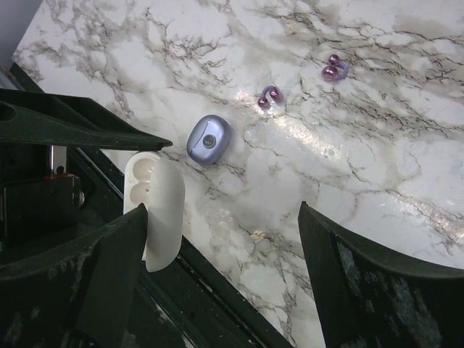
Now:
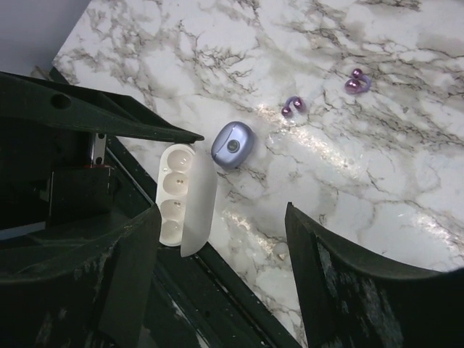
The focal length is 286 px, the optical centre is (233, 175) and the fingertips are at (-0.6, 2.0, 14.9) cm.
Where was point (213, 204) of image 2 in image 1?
[181, 210]
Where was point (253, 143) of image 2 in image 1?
[230, 137]
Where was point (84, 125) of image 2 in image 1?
[34, 137]
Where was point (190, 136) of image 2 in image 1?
[156, 143]
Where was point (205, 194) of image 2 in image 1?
[171, 202]
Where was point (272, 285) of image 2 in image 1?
[257, 282]
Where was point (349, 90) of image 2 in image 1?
[327, 77]
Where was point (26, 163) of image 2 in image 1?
out of view
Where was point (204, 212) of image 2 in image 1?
[170, 221]
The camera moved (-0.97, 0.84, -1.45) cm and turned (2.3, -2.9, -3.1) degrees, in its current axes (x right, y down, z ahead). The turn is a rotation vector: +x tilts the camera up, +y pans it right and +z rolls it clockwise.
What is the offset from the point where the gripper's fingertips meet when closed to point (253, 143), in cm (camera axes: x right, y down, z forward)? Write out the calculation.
Same point in image 1: (230, 137)
Lens distortion: small
With the camera's turn undone = (230, 137) rotated by (-2.3, 2.9, 3.1) degrees = (246, 149)
Disparity in x = 246 - 253 = -7 px, too small to triangulate
Estimated depth ~ 36.9 cm
Right of the camera = (x - centre x) * depth / focal length = (253 - 233) * 36.9 / 286 = 2.6 cm
Down from the camera = (y - centre y) * depth / focal length = (143 - 175) * 36.9 / 286 = -4.1 cm
From the fingertips = (right, down, depth) - fingertips = (2.6, -4.1, 36.9) - (-0.6, 2.0, 14.9) = (3.2, -6.1, 22.0) cm
Would closing now pinch that exact spot? no
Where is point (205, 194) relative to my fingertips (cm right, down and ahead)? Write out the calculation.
Same point in image 1: (171, 202)
Lens distortion: small
With the camera's turn undone = (171, 202) rotated by (-2.3, 2.9, 3.1) degrees = (184, 210)
Disparity in x = 184 - 205 = -21 px
Pixels from centre = 184 - 233 = -49 px
Depth = (focal length * move right - pixels from centre * move ahead) / disparity = (286 * (-0.97) - (-49) * (-1.45)) / (-21) = (-277.42 - 71.05) / (-21) = -348.47 / (-21) = 16.6 cm
Right of the camera = (x - centre x) * depth / focal length = (205 - 233) * 16.6 / 286 = -1.6 cm
Down from the camera = (y - centre y) * depth / focal length = (194 - 175) * 16.6 / 286 = 1.1 cm
From the fingertips = (right, down, depth) - fingertips = (-1.6, 1.1, 16.6) - (-0.6, 2.0, 14.9) = (-1.0, -0.9, 1.7) cm
Would closing now pinch that exact spot? no
